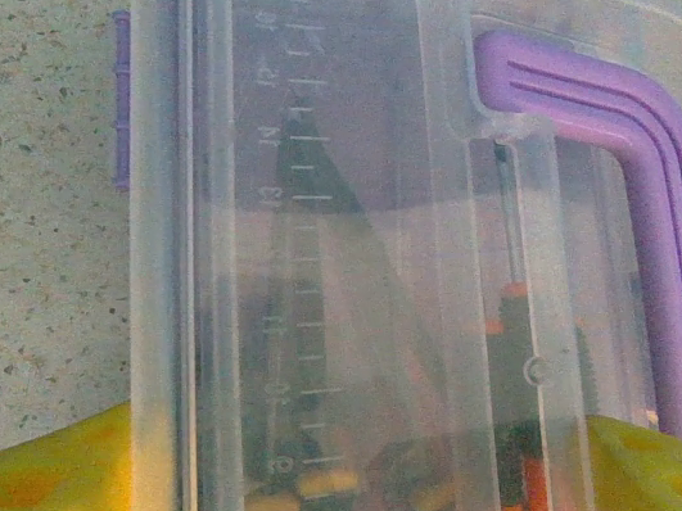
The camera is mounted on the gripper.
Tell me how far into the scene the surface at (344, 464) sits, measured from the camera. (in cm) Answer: 8.9 cm
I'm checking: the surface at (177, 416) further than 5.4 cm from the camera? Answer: yes
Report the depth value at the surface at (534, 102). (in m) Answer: 0.102 m
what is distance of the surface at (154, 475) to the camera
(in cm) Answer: 7.2 cm
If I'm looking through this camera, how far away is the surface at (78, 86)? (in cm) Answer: 19.0 cm
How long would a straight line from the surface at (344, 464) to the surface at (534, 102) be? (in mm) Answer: 81 mm
